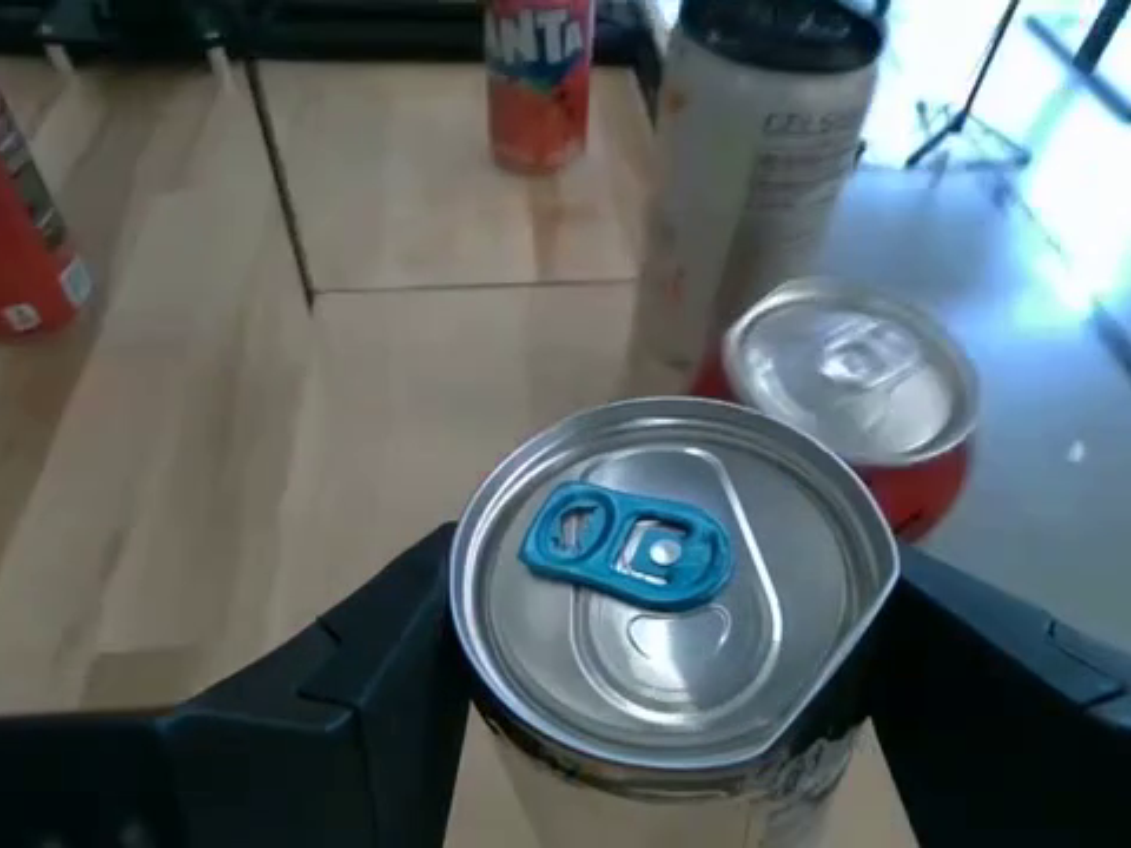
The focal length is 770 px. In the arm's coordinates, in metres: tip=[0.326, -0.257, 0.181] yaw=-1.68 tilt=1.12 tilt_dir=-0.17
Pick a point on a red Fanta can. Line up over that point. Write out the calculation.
Red Fanta can: pixel (528, 67)
Where the gripper would land: (675, 557)
Error right in the image: about -0.042 m
Error up in the image: about 0.397 m
Image right, in the arm's axes = (cos(yaw), sin(yaw)) = (cos(-1.68), sin(-1.68)) = (-0.109, -0.994)
Image up, in the arm's axes = (-sin(yaw), cos(yaw)) = (0.994, -0.109)
Move = error right * image right + error up * image up = -0.042 * (-0.109, -0.994) + 0.397 * (0.994, -0.109) = (0.399, -0.002) m
Target = tip + move = (0.326, -0.257) + (0.399, -0.002) = (0.725, -0.259) m
Length of the move = sqrt(0.399^2 + (-0.002)^2) = 0.399 m
Lined up before moving (within 0.02 m)? 0.399 >= 0.02, so no
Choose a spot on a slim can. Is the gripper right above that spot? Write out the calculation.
Slim can: pixel (769, 69)
Where the gripper would land: (675, 557)
Error right in the image: about 0.028 m
Error up in the image: about 0.130 m
Image right, in the arm's axes = (cos(yaw), sin(yaw)) = (cos(-1.68), sin(-1.68)) = (-0.109, -0.994)
Image up, in the arm's axes = (-sin(yaw), cos(yaw)) = (0.994, -0.109)
Move = error right * image right + error up * image up = 0.028 * (-0.109, -0.994) + 0.130 * (0.994, -0.109) = (0.126, -0.042) m
Target = tip + move = (0.326, -0.257) + (0.126, -0.042) = (0.452, -0.299) m
Length of the move = sqrt(0.126^2 + (-0.042)^2) = 0.133 m
Lined up (within 0.02 m)? 0.133 >= 0.02, so no
